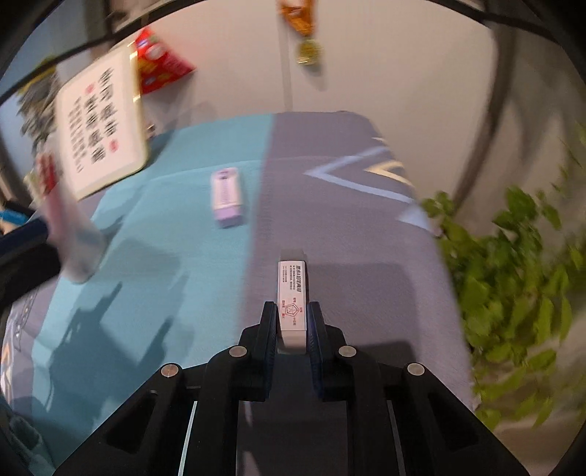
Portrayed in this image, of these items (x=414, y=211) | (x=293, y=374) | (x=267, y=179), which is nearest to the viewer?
(x=293, y=374)

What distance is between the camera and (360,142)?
0.26 metres

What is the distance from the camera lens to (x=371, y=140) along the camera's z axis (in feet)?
0.86

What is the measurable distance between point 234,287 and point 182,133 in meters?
0.35

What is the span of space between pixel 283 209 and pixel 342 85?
1.416ft

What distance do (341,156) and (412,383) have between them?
236mm

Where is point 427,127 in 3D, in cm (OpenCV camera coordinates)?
(35.4, -32.1, 44.3)

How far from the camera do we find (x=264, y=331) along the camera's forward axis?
92 millimetres

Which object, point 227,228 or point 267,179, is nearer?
point 227,228

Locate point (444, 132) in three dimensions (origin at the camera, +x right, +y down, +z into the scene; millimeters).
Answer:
(410, -317, 439)

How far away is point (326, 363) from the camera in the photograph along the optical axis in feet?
0.23

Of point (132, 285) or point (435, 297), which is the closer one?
point (435, 297)

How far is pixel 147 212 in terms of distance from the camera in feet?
0.69

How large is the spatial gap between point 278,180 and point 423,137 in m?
0.50

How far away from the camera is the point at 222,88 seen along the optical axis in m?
0.44

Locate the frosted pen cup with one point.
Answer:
(74,234)

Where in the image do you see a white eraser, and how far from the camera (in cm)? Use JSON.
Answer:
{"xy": [291, 293], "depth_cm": 12.9}

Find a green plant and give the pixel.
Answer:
[513,264]

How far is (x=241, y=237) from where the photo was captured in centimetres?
17.6

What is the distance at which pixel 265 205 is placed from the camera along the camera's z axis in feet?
0.64
